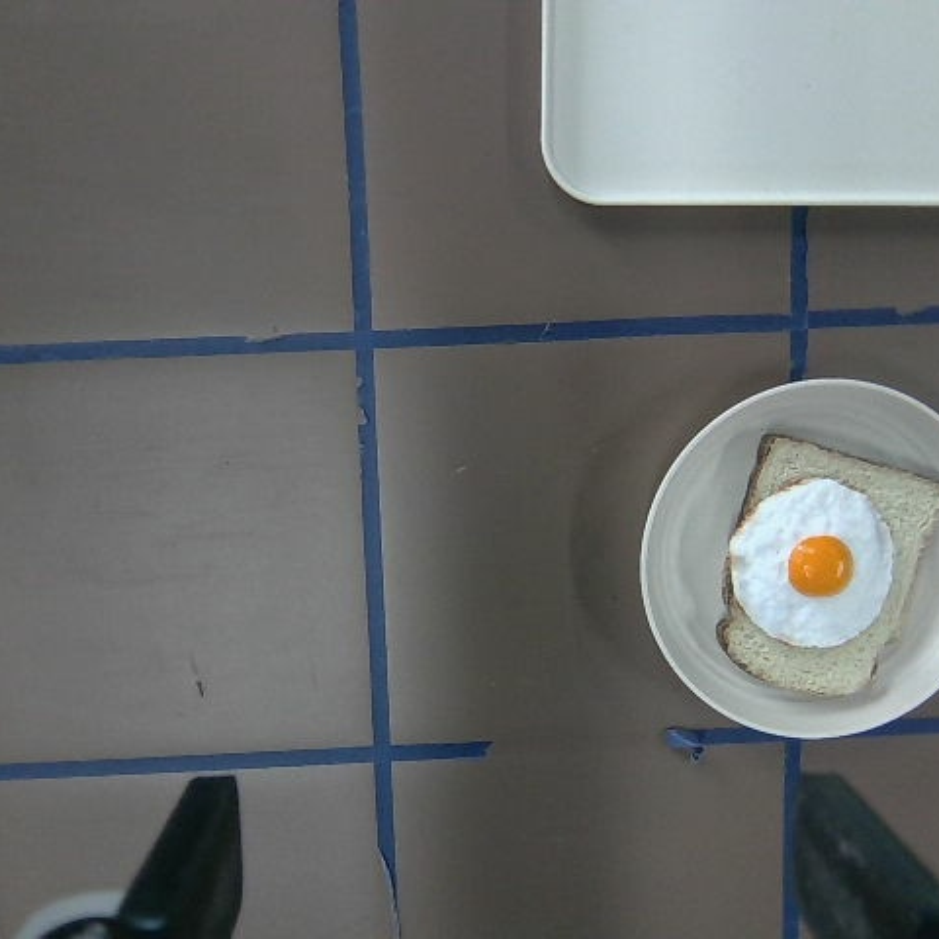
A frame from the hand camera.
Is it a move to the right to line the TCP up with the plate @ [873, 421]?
Yes
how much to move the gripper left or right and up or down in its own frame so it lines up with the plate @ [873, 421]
The gripper should go 0.226 m right and 0.050 m up.
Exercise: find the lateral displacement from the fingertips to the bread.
Approximately 0.245 m right.
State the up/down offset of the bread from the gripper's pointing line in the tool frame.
Shift 0.007 m up to line up.
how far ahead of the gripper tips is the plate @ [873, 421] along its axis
About 0.341 m along the axis.
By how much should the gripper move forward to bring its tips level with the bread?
About 0.337 m along the axis.
